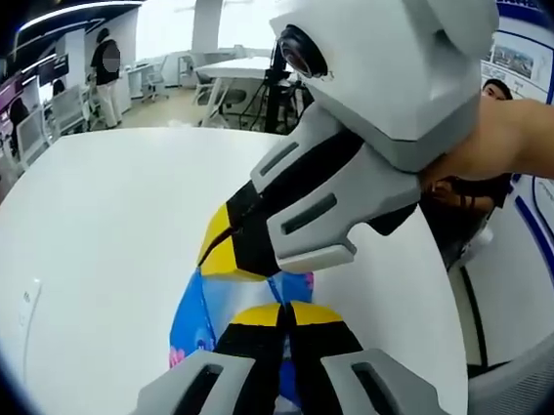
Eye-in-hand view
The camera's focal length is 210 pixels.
Query: How far is point <151, 289> away from point <169, 157>?
A: 4.4 inches
B: 9.8 inches
C: 14.7 inches
D: 6.6 inches
Result: B
Query: Compare the depth of point <324, 278> and point <295, 194>; which is closer to the camera?
A: point <295, 194>
B: point <324, 278>
Result: A
Query: Which is the closer of the two, point <151, 289> or point <372, 238>?
A: point <372, 238>
B: point <151, 289>
Result: B
